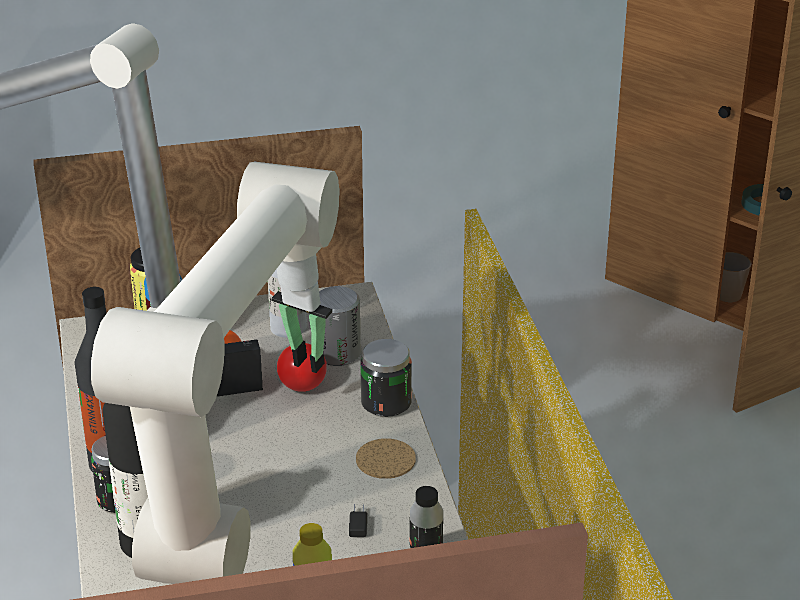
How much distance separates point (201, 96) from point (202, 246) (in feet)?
7.160

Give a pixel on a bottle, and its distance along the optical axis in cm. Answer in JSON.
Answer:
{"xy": [426, 518], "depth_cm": 220.5}

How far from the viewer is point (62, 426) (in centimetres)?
363.5

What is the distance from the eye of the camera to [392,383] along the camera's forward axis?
8.125 ft

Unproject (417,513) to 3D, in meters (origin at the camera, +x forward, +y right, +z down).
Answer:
(2.208, 0.024, 0.288)

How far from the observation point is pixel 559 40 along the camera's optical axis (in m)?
5.301

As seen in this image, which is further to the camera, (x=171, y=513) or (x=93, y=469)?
(x=93, y=469)

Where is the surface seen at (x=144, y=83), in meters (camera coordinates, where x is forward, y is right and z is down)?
(2.203, -0.343, -0.291)

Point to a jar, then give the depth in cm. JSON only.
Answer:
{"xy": [386, 377], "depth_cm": 246.9}

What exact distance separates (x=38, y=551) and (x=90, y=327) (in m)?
1.162

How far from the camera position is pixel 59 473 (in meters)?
3.501

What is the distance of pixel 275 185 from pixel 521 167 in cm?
243.9

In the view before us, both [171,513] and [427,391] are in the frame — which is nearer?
[171,513]

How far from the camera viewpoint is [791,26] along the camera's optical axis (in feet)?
10.318

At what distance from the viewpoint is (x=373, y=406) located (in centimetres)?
250.6

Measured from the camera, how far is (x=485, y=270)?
2.713 m

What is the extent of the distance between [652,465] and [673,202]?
0.695 m

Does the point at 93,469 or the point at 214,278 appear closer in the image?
the point at 214,278

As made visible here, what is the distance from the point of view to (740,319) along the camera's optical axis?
3.958 metres
